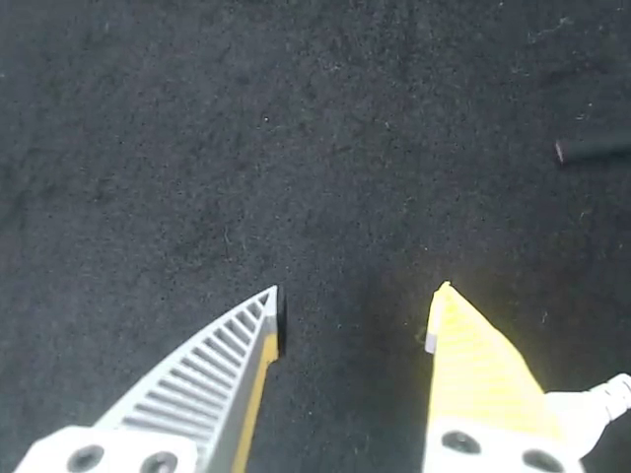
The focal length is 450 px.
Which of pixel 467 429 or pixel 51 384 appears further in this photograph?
pixel 51 384

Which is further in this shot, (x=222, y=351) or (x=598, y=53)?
(x=598, y=53)

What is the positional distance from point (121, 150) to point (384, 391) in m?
0.13

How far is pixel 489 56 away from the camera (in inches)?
6.71

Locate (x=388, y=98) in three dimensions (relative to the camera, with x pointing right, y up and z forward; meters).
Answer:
(0.032, 0.051, 0.171)

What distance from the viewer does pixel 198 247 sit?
168 mm

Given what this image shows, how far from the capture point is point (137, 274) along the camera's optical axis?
0.550 feet

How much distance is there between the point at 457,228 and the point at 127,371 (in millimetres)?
130

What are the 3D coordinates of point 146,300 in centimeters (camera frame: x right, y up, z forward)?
(-5.8, -2.5, 16.6)

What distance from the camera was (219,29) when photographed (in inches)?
7.10

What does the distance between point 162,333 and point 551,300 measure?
13.8 centimetres

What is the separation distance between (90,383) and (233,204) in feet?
0.27

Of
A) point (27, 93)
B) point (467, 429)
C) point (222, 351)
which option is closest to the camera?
point (467, 429)

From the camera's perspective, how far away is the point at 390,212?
6.47 inches

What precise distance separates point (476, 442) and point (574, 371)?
10.3cm

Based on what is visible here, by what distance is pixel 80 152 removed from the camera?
0.18m

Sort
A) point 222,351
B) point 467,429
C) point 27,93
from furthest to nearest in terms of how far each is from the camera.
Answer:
point 27,93, point 222,351, point 467,429

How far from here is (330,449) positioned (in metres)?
0.15

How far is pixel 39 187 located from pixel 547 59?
0.657ft

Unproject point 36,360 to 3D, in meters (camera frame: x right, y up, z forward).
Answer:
(-0.098, -0.047, 0.165)

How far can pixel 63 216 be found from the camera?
17.3cm

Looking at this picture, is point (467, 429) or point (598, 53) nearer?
point (467, 429)

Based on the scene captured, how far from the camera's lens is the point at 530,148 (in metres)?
0.16
